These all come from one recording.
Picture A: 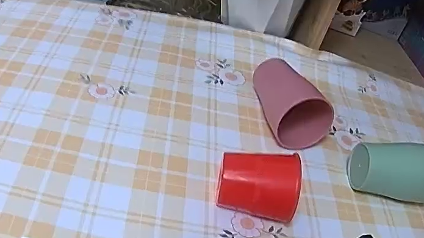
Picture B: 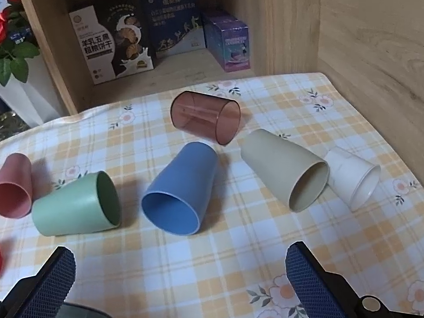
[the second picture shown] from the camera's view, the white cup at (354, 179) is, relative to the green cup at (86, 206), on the right.
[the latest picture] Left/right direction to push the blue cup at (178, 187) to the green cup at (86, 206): left.
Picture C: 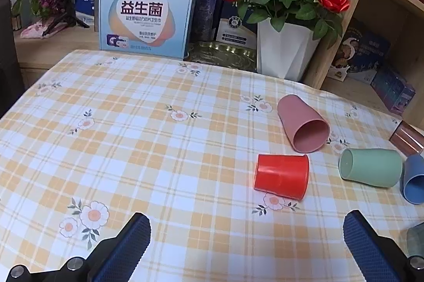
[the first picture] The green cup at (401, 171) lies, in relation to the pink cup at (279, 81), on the right side of it in the image.
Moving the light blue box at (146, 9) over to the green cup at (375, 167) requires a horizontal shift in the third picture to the right.
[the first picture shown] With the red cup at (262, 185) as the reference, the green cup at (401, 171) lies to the right in the picture.
